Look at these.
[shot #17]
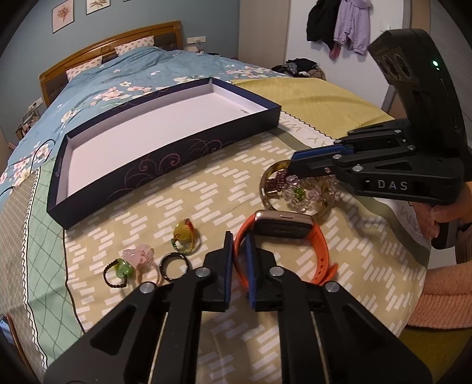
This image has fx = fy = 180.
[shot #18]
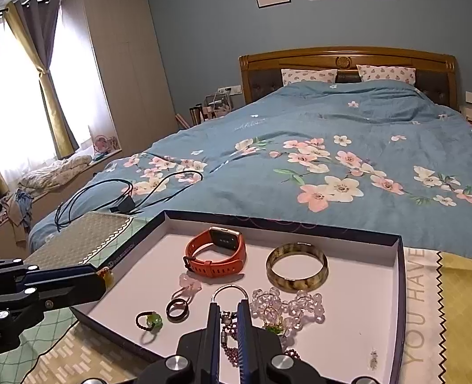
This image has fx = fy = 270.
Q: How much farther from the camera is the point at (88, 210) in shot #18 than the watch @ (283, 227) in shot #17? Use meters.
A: 0.684
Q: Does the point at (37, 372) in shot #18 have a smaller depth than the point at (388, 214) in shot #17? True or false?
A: False.
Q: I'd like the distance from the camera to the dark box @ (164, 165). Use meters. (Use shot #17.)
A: 0.165
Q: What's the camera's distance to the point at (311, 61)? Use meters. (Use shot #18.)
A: 1.969
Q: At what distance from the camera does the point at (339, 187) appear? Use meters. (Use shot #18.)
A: 0.542
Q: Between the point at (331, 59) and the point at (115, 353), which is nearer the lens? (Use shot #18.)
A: point at (115, 353)
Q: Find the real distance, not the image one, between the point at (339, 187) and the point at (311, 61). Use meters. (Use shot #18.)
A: 1.818
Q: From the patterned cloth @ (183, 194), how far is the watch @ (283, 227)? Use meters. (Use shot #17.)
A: 0.091
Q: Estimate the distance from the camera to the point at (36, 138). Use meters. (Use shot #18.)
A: 2.006
